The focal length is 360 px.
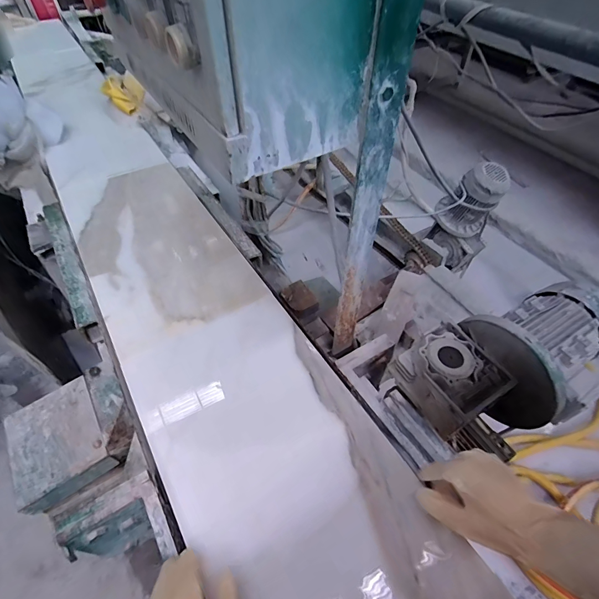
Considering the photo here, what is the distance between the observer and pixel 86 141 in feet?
3.67

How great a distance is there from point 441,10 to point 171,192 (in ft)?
4.69

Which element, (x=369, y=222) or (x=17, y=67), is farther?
(x=17, y=67)

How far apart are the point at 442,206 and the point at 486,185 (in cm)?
20.8

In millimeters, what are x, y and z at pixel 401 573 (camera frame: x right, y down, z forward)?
(124, 335, 437)

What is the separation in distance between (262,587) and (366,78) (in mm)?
580

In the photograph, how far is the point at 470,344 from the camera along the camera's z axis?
0.59m

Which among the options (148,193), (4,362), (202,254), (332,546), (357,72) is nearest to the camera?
(357,72)

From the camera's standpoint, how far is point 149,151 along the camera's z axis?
106.9 centimetres

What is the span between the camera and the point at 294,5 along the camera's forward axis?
0.27 metres

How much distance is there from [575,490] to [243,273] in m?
1.33

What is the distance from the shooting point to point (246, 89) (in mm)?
292

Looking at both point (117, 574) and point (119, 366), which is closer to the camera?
point (119, 366)

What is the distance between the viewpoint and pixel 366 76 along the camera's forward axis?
34.1cm

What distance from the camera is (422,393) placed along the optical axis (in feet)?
1.91

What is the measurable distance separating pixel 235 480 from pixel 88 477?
59.5 centimetres

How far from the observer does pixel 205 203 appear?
921 millimetres

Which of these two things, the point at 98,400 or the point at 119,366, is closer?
the point at 119,366

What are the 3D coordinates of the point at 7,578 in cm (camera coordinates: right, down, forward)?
(-83.6, 79.9, 102.6)

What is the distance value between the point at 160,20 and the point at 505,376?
2.042ft

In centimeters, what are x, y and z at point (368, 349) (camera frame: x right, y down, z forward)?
(13.8, 9.9, 71.9)

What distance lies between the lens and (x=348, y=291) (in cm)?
60.8

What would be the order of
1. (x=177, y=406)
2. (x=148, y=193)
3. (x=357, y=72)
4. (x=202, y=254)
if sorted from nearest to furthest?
(x=357, y=72) < (x=177, y=406) < (x=202, y=254) < (x=148, y=193)
